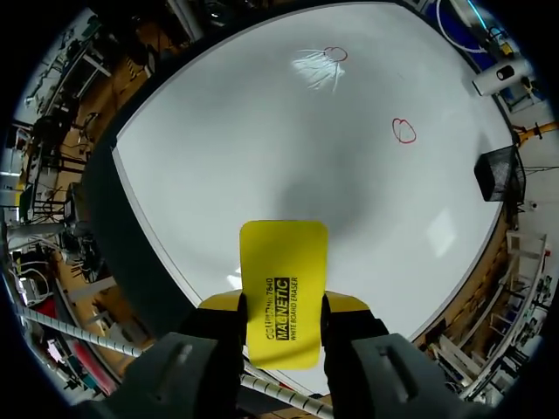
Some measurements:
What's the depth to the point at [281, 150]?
About 19.5 centimetres from the camera.
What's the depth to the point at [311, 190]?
About 19.4 centimetres from the camera.
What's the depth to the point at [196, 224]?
About 19.9 centimetres from the camera.
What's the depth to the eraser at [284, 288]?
About 9.1 centimetres from the camera.
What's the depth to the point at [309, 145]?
About 19.4 centimetres from the camera.
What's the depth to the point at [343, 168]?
About 19.2 centimetres from the camera.
